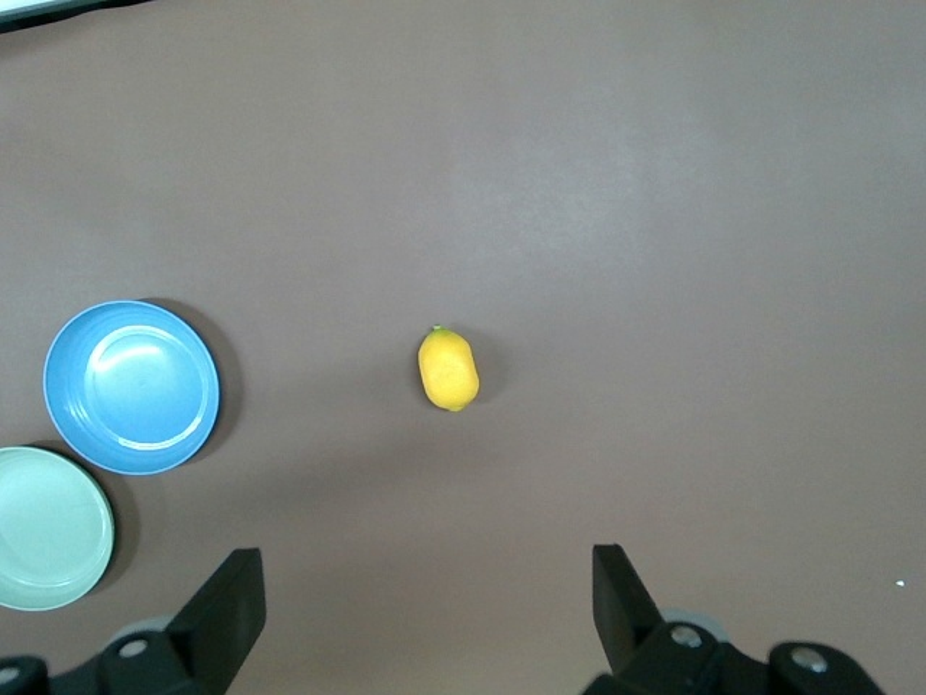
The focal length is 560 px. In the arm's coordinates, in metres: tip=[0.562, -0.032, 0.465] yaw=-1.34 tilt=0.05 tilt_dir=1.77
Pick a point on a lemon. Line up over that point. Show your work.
Lemon: pixel (450, 368)
Spot straight below the gripper: (472, 362)
Gap right in the image: about -0.022 m
Gap up in the image: about -0.004 m
Image right, in the arm's axes = (cos(yaw), sin(yaw)) = (cos(-1.34), sin(-1.34)) = (0.229, -0.973)
Image up, in the arm's axes = (-sin(yaw), cos(yaw)) = (0.973, 0.229)
Move = gap right * image right + gap up * image up = -0.022 * (0.229, -0.973) + (-0.004) * (0.973, 0.229) = (-0.009, 0.020) m
Goal = tip + move = (0.562, -0.032) + (-0.009, 0.020) = (0.553, -0.012) m
Distance to move = sqrt((-0.009)^2 + 0.020^2) = 0.022 m
Already lined up (within 0.02 m)? 0.022 >= 0.02, so no
